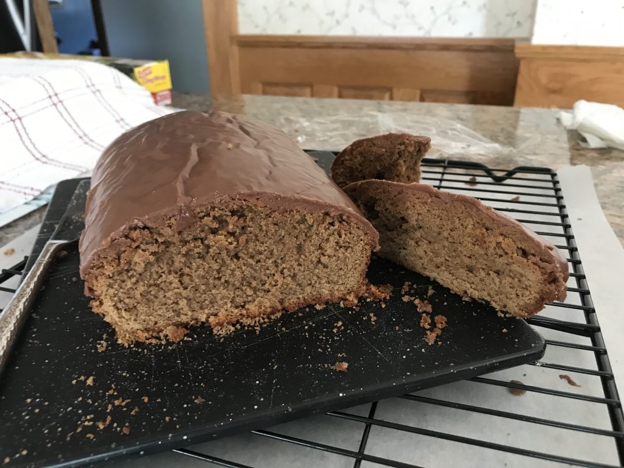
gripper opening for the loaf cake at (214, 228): 103 mm.
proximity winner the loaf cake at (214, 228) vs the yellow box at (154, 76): The loaf cake.
